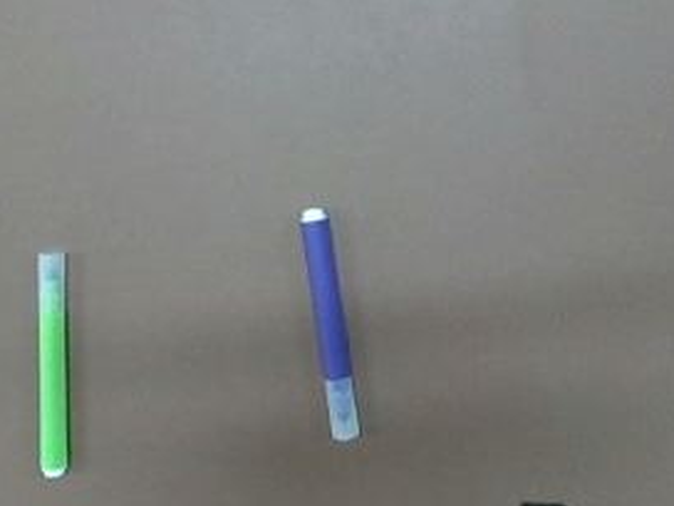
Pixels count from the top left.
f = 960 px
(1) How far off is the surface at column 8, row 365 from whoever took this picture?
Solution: 0.567 metres.
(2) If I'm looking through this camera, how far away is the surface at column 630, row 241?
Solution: 0.540 metres.
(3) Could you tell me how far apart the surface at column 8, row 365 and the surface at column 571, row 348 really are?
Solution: 0.325 metres.
